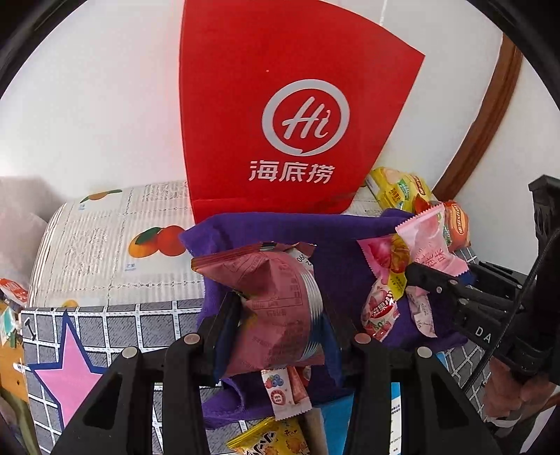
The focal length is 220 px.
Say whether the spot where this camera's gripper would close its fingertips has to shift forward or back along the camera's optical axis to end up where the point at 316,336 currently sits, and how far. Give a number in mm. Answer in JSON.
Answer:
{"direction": "back", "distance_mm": 38}

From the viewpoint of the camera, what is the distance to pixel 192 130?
0.514 feet

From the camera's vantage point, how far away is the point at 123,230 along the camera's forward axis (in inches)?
9.48

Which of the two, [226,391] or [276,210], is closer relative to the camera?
[226,391]

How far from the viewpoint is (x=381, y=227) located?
292mm

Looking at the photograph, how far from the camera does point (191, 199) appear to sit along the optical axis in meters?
0.23

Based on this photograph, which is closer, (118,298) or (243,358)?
(243,358)

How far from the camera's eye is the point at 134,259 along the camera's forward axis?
0.22 metres

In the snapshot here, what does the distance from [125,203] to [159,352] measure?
291 millimetres

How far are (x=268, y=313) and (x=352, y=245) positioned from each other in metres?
0.22

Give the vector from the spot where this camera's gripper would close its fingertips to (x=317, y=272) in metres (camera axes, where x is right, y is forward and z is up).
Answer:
(0.050, 0.123, 0.000)

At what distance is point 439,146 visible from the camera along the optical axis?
1.288 feet

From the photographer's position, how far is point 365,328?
21.3 centimetres

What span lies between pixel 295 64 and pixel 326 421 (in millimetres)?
271

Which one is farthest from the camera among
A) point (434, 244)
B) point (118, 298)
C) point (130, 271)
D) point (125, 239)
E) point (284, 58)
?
point (125, 239)

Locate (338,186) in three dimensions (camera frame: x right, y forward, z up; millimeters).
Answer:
(78, 255, 72)

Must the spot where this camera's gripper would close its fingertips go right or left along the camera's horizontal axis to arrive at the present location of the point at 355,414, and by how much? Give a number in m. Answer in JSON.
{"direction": "right", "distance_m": 0.022}

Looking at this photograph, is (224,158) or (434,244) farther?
(224,158)

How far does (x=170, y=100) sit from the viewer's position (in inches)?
8.23

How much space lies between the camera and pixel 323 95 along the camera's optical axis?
5.94 inches

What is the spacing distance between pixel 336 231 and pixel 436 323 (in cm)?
20.3

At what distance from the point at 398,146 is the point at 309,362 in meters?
0.45

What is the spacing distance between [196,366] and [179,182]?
31.4 centimetres

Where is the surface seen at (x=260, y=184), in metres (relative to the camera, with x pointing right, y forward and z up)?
(-0.018, 0.231, 0.064)

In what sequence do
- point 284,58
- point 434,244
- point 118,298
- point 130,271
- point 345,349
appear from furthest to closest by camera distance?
1. point 130,271
2. point 118,298
3. point 434,244
4. point 284,58
5. point 345,349

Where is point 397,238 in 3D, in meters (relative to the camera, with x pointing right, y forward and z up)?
(0.157, 0.247, 0.006)

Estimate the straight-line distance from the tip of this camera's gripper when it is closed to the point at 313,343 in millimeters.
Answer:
43
